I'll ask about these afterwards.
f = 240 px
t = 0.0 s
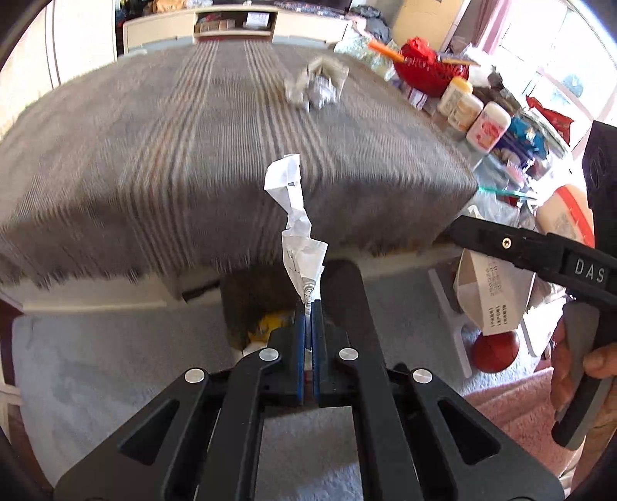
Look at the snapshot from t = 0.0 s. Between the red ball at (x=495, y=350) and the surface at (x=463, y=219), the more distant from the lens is the red ball at (x=495, y=350).
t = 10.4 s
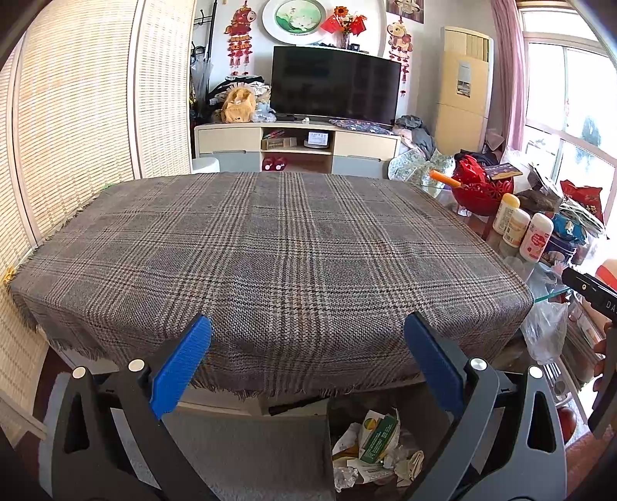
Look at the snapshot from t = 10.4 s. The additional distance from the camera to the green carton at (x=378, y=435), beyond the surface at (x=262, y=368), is 6.1 centimeters.
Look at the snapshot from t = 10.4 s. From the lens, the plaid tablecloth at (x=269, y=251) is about 32.3 centimeters away.
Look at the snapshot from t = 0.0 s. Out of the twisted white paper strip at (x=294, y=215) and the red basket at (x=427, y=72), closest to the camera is the twisted white paper strip.
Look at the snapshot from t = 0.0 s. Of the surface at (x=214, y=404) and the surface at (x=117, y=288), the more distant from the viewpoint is the surface at (x=117, y=288).
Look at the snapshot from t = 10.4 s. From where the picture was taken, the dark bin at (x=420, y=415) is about 30.0 centimeters away.
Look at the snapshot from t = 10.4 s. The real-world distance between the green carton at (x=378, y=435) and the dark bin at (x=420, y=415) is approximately 7.9 centimeters.
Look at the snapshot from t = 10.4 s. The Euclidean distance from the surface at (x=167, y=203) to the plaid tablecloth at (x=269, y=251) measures 29.7 centimeters.
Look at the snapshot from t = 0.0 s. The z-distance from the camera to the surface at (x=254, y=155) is 18.4 centimeters.
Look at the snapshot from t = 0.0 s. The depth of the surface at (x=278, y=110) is 23.1 centimeters.
